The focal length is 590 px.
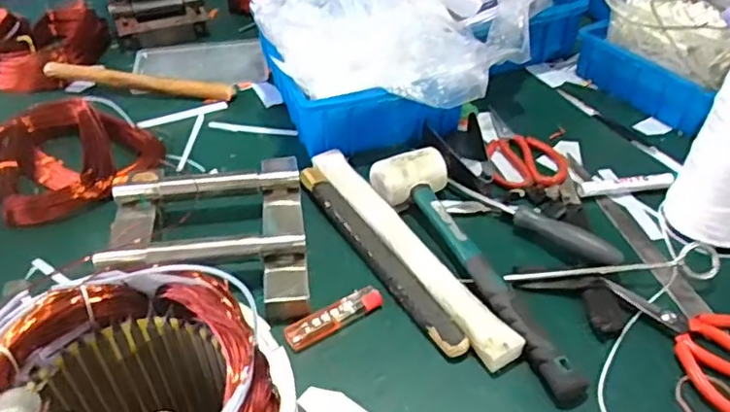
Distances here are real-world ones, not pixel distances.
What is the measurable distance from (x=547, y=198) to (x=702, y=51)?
0.250 m

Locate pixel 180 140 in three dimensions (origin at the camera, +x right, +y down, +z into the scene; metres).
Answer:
(-0.216, -0.077, 0.694)

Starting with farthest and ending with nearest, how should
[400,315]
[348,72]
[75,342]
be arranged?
[348,72] > [400,315] > [75,342]

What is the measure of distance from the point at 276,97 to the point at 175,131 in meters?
0.131

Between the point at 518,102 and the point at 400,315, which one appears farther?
the point at 518,102

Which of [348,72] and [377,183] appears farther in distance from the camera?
[348,72]

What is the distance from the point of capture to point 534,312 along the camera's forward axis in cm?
50.7

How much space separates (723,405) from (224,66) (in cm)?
69.6

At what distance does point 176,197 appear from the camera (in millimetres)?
578

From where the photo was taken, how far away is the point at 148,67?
83.6cm

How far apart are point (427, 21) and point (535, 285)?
0.322 meters

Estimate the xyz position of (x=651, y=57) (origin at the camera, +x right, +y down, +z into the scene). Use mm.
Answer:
(333, -172, 689)

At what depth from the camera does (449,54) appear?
0.629 metres

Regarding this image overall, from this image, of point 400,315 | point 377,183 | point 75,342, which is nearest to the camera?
point 75,342

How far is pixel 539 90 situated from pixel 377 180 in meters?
0.292

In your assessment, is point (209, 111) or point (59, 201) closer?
point (59, 201)

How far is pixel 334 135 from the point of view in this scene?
647 millimetres

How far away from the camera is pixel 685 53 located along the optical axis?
26.04 inches

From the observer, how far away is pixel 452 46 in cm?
63.3

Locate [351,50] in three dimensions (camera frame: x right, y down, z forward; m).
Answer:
(-0.015, -0.175, 0.667)

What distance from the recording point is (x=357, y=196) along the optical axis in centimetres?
59.6

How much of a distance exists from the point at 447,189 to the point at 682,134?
293mm

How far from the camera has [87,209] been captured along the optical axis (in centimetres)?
63.0
